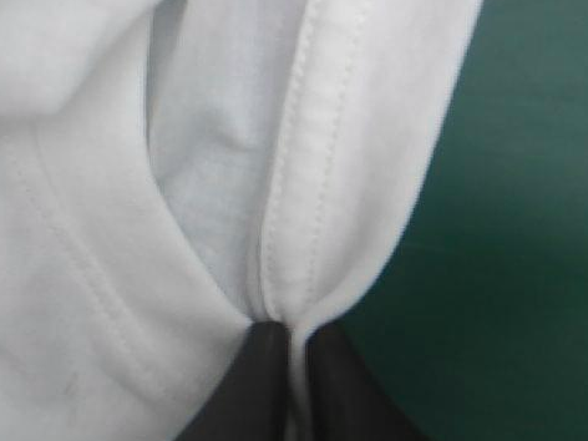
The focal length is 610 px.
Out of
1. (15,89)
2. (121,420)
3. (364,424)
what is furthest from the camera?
(121,420)

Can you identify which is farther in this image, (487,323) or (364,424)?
(487,323)

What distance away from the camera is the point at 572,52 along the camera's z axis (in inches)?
3.87

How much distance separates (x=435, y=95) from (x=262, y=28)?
3.1 cm

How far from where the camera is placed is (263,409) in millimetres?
87

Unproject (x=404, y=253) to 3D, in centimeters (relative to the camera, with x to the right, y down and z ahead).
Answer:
(2.0, 0.6, 11.3)

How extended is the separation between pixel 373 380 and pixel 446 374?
3.1 centimetres

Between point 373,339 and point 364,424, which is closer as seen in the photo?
point 364,424

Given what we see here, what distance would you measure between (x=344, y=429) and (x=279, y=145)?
49 millimetres

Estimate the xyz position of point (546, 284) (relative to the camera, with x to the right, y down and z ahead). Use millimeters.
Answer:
(45, 11, 112)

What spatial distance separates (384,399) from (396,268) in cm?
3.0

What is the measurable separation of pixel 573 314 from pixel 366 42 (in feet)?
0.200

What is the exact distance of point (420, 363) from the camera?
0.120m

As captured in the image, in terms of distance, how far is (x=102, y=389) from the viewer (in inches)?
5.16

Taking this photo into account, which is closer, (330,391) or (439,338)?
(330,391)

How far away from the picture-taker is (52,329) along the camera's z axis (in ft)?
0.418

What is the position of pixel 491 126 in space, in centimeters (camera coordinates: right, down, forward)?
(3.3, -1.6, 10.4)

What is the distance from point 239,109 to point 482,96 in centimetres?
4.1

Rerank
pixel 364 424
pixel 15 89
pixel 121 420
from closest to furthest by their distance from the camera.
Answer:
pixel 364 424 → pixel 15 89 → pixel 121 420

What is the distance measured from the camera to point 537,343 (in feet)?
0.379

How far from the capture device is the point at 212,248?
0.385 ft

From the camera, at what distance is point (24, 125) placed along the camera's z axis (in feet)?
0.366

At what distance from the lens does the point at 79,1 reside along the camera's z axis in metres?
0.099
